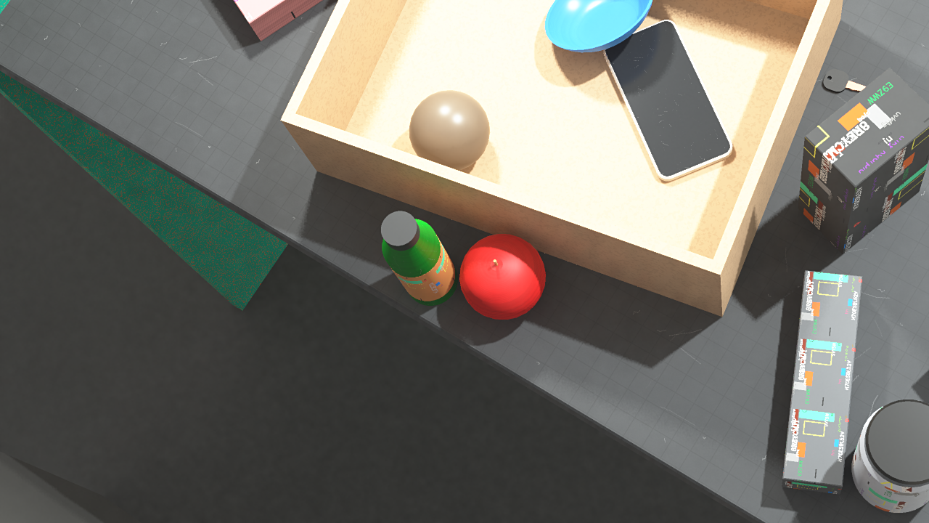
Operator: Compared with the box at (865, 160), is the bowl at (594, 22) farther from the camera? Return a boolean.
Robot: true
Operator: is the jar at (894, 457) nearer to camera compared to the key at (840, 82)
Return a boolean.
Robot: true
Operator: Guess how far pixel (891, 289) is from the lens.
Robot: 4.3 ft
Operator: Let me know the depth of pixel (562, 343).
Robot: 4.4 ft
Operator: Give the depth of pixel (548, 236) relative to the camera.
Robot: 4.3 ft
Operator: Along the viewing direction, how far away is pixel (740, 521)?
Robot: 7.1 ft
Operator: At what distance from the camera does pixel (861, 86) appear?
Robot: 4.5 ft
